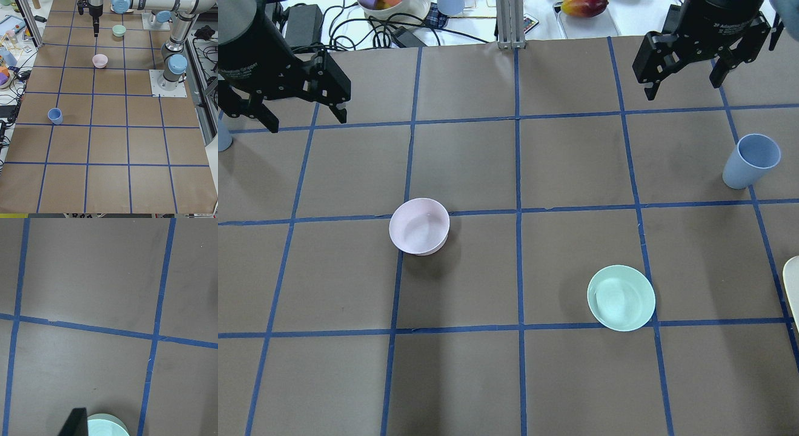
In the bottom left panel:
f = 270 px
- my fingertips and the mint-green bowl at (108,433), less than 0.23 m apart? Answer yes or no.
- No.
